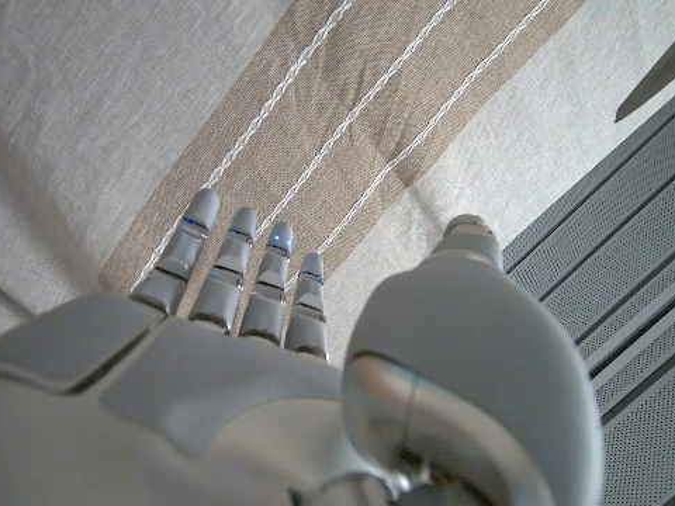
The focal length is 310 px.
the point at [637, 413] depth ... 99.0 cm
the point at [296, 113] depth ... 48.6 cm
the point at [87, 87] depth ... 38.1 cm
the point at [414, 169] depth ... 57.5 cm
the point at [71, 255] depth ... 44.1 cm
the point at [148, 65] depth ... 39.9 cm
